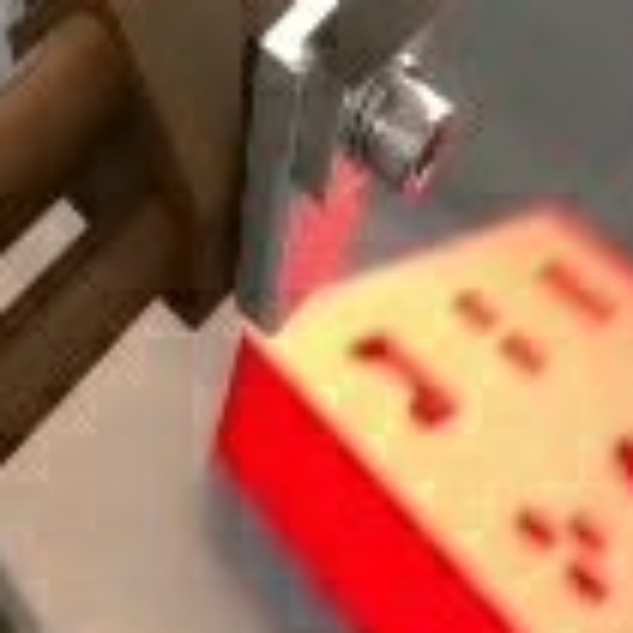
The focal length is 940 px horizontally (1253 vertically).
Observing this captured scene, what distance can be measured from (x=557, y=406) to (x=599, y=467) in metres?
0.027

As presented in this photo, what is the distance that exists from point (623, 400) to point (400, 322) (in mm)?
98

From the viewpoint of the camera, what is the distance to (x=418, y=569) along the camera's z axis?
12.83 inches

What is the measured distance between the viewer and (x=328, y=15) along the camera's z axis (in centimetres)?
11.5

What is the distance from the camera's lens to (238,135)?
124 mm

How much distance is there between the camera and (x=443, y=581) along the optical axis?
321mm

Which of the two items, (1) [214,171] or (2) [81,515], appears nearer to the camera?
(1) [214,171]

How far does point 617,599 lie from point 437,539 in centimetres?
6.1

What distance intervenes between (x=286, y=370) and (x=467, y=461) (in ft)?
0.225

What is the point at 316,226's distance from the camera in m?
0.133

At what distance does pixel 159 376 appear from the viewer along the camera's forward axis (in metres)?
0.407

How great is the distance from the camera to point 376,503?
33.4 cm

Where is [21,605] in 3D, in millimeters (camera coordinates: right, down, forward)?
(-74, 55, 227)

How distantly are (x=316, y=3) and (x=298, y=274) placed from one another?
1.20 inches

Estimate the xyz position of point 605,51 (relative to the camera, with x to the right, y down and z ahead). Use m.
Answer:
(0.157, -0.111, 0.565)

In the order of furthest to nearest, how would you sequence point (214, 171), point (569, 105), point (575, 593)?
point (569, 105) → point (575, 593) → point (214, 171)

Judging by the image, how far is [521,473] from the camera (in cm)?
35.9

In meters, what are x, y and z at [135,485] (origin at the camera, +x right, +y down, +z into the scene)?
(-0.070, 0.049, 0.357)

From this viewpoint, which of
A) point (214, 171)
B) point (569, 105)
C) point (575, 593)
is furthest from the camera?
point (569, 105)

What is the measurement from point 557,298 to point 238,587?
7.91 inches

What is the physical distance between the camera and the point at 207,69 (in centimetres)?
12.0

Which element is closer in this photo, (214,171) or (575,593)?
(214,171)
